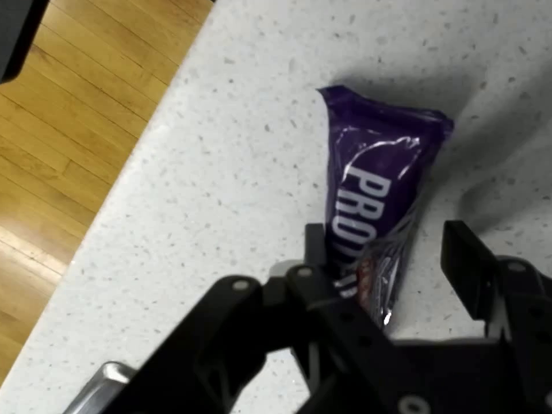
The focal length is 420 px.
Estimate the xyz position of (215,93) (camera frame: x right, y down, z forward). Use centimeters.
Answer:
(-2.3, -4.5, 16.9)

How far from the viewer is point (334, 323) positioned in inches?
3.70

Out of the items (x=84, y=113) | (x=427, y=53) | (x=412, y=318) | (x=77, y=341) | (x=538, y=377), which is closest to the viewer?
(x=538, y=377)

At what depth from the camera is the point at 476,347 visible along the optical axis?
0.306 feet

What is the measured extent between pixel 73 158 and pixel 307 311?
3.974 feet

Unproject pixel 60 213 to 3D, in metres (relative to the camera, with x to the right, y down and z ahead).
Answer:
(-0.614, 0.019, 1.260)

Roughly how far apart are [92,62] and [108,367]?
0.97 meters

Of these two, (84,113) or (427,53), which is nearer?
(427,53)

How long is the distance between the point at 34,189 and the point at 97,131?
280mm

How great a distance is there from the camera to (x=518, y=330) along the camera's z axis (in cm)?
8.8

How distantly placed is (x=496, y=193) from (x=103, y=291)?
0.641ft

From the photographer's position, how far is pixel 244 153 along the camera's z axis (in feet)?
0.58

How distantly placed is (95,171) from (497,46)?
1182mm

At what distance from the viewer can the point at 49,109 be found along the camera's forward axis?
111.9 cm

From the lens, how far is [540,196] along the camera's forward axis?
0.16 metres

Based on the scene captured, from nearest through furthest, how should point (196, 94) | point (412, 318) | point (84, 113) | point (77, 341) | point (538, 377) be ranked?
1. point (538, 377)
2. point (196, 94)
3. point (412, 318)
4. point (77, 341)
5. point (84, 113)

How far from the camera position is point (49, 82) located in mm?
1086

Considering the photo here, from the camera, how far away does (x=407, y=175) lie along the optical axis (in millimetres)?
129

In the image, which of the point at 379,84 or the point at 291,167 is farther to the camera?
the point at 291,167

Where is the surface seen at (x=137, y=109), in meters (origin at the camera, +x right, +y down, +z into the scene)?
(-0.344, -0.244, 1.083)

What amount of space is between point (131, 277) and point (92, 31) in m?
0.97

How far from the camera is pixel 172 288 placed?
21.8cm

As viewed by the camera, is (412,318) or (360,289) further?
(412,318)
